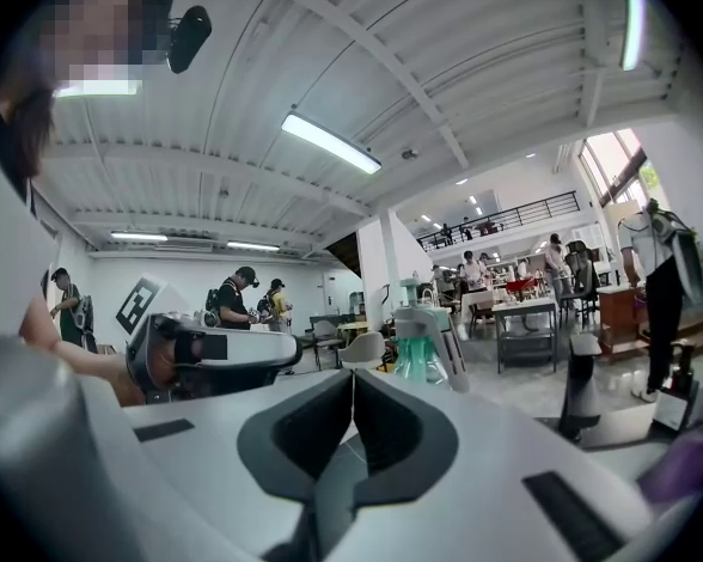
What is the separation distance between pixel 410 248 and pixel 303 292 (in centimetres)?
336.4

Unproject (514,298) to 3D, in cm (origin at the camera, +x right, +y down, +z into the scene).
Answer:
(189.1, 20.3, 166.5)

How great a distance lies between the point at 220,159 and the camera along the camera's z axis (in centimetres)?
166.0

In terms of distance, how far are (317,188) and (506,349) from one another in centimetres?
351.5

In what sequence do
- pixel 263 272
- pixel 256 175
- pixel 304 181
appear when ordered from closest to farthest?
pixel 256 175, pixel 304 181, pixel 263 272

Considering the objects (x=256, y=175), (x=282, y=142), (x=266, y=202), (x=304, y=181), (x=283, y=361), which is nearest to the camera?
(x=283, y=361)

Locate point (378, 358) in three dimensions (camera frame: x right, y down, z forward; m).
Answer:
(0.261, 0.749, 1.662)

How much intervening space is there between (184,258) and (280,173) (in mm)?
3433

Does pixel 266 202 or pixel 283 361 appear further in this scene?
pixel 266 202

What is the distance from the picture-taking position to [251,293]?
426.5cm

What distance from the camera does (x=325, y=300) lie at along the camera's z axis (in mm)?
5253

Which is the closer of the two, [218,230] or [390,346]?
[390,346]

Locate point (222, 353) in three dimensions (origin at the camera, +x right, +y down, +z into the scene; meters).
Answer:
(-0.097, 0.055, 0.113)

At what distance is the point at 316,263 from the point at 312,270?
235mm

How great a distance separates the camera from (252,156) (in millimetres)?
1779

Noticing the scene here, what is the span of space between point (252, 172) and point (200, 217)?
1784 millimetres

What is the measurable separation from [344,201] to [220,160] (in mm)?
1991

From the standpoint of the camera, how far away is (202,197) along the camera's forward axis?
2.251 metres

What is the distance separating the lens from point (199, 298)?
356.0 centimetres

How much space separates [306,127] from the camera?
4.202ft

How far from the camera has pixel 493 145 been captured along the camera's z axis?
1734mm

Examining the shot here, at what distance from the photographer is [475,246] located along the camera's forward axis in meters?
5.671

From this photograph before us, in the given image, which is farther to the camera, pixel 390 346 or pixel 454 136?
pixel 390 346
